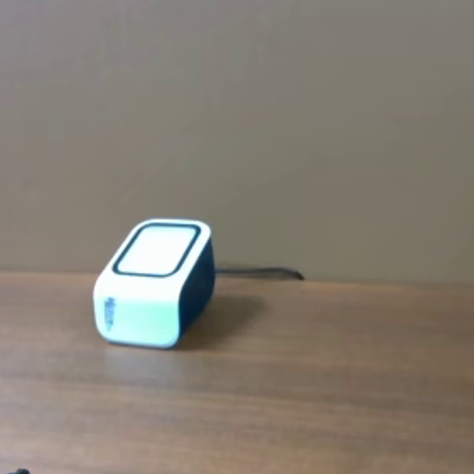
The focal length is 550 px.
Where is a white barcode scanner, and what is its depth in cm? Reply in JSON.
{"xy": [156, 280], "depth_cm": 50.1}
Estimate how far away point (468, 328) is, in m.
0.523
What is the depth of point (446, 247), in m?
0.597
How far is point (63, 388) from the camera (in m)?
0.461
